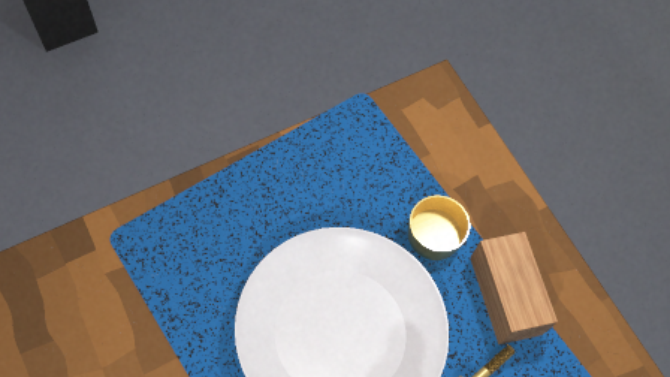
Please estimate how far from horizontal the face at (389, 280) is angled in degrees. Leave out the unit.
28
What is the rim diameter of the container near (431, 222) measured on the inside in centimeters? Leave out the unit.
6
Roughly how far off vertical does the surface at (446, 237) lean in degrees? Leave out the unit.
90
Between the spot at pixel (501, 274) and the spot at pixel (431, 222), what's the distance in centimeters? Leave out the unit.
11
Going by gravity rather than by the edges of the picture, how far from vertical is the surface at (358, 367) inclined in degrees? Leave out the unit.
90
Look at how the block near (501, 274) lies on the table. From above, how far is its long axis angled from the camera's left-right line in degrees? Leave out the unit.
76
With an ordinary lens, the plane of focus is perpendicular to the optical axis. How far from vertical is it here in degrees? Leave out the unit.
65
